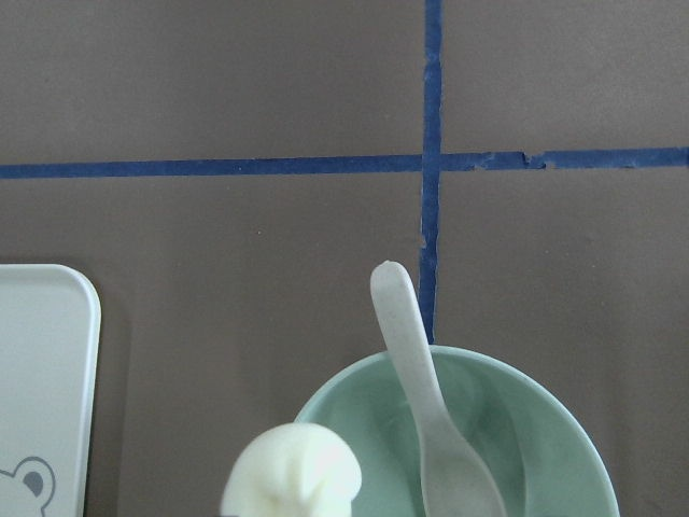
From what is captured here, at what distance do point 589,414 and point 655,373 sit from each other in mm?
36

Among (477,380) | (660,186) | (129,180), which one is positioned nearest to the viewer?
(477,380)

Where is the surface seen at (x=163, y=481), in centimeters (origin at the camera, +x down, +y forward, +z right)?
(12.9, 28.5, -10.5)

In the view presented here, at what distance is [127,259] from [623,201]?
284 mm

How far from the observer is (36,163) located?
33.9 centimetres

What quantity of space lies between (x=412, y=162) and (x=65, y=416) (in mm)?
258

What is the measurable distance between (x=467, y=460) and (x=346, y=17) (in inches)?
10.05

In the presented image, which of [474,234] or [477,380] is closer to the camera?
[477,380]

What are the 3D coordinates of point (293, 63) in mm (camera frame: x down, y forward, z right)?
(-118, 304, -32)

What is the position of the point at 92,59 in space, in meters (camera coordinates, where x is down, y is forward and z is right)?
(-0.135, 0.340, -0.174)

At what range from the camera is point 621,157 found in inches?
9.95

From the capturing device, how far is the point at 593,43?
0.264m

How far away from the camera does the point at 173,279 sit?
0.989ft

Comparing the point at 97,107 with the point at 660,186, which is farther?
the point at 97,107

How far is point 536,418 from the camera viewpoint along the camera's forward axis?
0.691 ft

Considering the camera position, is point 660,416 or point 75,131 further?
point 75,131

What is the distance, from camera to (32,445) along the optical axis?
0.304 metres

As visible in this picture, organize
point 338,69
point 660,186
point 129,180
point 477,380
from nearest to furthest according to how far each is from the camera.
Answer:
1. point 477,380
2. point 660,186
3. point 338,69
4. point 129,180

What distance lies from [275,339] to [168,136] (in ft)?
0.486

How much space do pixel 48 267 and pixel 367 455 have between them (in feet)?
0.744

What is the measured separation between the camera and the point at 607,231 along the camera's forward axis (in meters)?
0.250

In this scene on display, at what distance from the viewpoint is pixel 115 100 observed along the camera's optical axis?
0.331 m

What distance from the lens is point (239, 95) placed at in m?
0.309
